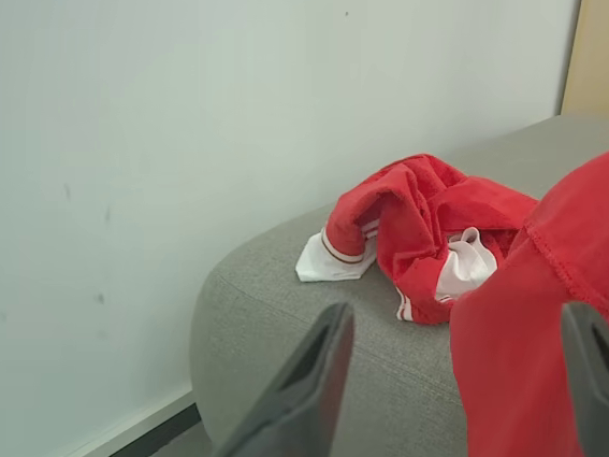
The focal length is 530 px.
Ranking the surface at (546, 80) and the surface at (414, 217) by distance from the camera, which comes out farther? The surface at (546, 80).
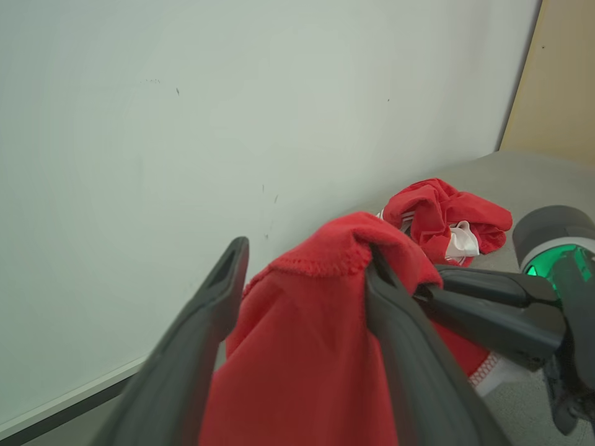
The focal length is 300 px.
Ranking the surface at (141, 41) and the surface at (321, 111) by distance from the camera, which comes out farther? The surface at (321, 111).
